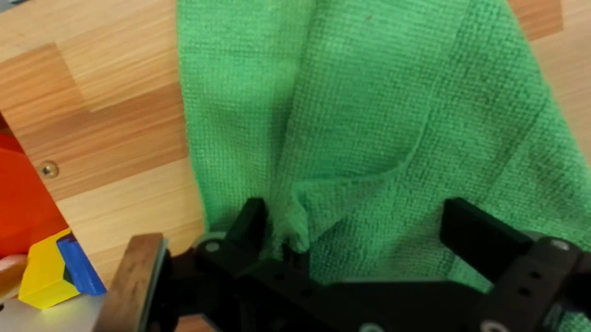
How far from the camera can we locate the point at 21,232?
248 millimetres

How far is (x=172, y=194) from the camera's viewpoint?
0.516 ft

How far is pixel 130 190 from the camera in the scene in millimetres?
157

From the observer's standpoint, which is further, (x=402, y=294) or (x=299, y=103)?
(x=299, y=103)

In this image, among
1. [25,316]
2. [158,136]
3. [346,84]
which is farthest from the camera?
[25,316]

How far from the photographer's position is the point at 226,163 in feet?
0.483

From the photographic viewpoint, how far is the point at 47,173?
154 mm

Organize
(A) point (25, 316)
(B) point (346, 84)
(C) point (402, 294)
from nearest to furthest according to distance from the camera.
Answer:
(C) point (402, 294) < (B) point (346, 84) < (A) point (25, 316)

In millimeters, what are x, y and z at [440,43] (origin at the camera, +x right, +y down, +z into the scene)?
(54, -47, 128)

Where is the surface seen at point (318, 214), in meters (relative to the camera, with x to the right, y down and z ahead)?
(0.009, 0.020, 0.138)

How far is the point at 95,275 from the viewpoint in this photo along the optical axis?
0.228 metres

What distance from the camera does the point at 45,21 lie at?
0.135 m

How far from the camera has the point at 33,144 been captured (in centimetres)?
15.1

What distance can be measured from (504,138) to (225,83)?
0.114 metres

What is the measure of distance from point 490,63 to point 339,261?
0.327 ft

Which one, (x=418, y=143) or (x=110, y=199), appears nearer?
(x=418, y=143)

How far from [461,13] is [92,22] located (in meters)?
0.142

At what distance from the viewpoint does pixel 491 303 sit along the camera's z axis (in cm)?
7.6

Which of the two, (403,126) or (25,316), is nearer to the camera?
(403,126)

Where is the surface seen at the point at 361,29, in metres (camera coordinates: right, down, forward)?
(0.024, -0.050, 0.122)

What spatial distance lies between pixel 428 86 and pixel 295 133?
5.5 cm

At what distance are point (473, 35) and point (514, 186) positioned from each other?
64 mm

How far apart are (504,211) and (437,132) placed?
0.151ft
